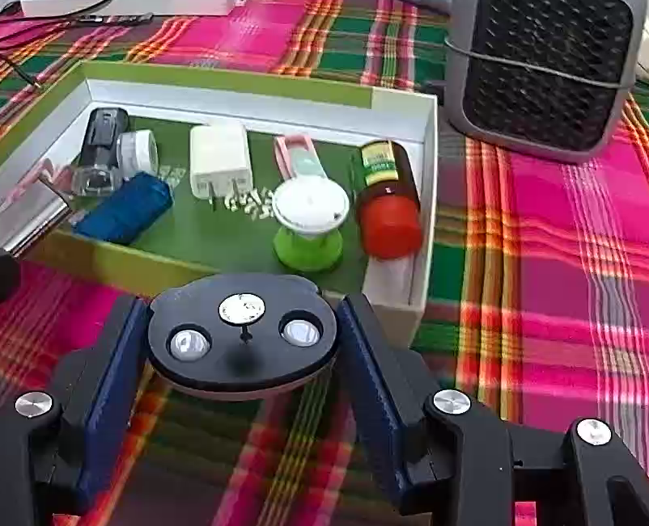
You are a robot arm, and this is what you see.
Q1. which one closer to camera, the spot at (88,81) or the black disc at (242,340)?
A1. That's the black disc at (242,340).

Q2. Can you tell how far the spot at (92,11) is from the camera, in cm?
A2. Around 42.1 cm.

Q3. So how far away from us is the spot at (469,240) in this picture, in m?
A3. Its depth is about 0.250 m.

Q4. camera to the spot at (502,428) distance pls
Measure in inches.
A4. Roughly 3.1 in from the viewpoint.

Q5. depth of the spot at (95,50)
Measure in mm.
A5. Looks like 377 mm.

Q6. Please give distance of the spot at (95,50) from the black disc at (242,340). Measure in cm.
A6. Around 38.4 cm.

